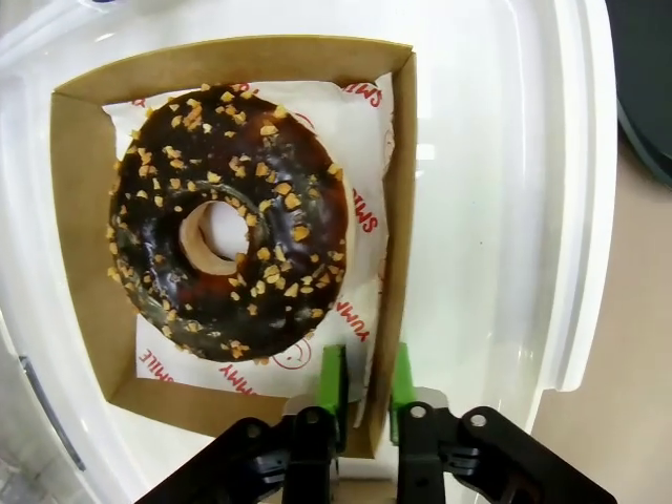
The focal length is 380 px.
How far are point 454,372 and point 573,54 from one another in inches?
5.10

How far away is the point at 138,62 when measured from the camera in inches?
3.91

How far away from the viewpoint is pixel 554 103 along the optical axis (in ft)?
0.336

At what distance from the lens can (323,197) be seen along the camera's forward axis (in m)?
0.106

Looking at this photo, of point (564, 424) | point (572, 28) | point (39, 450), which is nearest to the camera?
point (572, 28)

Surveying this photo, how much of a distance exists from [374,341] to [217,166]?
0.087m

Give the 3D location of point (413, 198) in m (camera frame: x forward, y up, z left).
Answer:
(0.107, 0.017, -0.022)

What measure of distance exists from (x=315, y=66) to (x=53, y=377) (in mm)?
238

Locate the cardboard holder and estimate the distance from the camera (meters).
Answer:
(396,189), 0.119 meters

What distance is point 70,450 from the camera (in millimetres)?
202

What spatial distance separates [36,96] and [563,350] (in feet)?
0.871

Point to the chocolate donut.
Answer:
(229, 221)

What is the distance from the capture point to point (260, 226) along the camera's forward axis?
0.354 ft

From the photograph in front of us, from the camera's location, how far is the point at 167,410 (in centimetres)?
15.5

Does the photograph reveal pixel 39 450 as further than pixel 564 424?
Yes

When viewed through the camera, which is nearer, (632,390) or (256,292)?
(256,292)

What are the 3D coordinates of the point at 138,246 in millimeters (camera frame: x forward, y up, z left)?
(116, 4, 66)

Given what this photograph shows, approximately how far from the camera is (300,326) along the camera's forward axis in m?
0.119

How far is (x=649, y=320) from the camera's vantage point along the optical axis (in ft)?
0.443
